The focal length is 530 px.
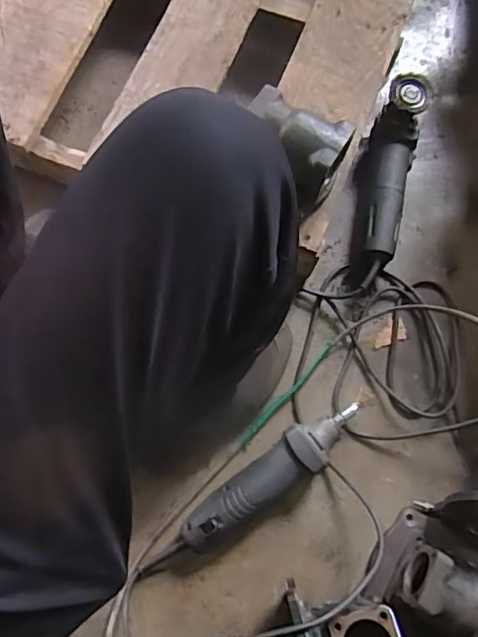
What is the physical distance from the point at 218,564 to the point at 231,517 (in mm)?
80

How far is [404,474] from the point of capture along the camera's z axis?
2.430 ft

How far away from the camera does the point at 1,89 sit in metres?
0.74

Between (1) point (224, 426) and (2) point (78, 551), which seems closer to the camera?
(2) point (78, 551)

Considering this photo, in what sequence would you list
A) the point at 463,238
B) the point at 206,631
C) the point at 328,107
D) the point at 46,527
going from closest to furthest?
the point at 46,527 → the point at 206,631 → the point at 328,107 → the point at 463,238

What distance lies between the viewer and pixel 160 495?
27.75 inches

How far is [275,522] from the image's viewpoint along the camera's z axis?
70.3cm

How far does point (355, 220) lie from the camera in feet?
2.64

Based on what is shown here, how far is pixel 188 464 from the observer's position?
2.336 feet

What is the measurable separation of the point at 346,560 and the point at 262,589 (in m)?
0.12

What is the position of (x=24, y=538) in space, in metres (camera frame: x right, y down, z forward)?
(-0.124, 0.126, 0.307)

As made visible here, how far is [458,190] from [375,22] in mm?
283

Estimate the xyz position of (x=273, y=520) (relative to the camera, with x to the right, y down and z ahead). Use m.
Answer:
(0.044, 0.262, 0.705)

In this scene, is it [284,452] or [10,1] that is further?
[10,1]

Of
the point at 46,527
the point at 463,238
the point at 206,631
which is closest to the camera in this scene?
the point at 46,527

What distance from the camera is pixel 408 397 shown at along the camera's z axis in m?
0.76

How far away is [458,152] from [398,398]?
0.42 meters

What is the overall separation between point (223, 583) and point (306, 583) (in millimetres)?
105

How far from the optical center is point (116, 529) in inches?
13.23

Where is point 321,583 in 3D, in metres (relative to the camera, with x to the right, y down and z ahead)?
(0.105, 0.338, 0.698)

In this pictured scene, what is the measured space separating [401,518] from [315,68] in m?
0.62

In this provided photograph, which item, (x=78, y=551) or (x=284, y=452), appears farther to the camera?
(x=284, y=452)

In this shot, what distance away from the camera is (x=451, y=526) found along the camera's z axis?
71.5 centimetres
